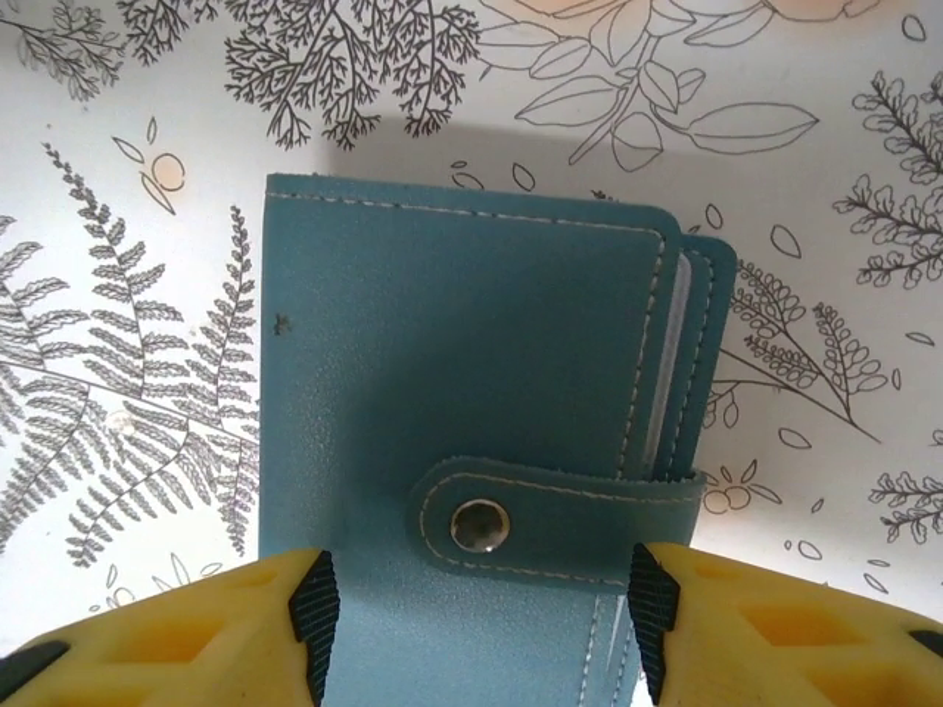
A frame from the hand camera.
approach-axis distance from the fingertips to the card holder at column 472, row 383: 1.2 cm
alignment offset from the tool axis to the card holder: Left by 0.2 cm, then up by 2.8 cm
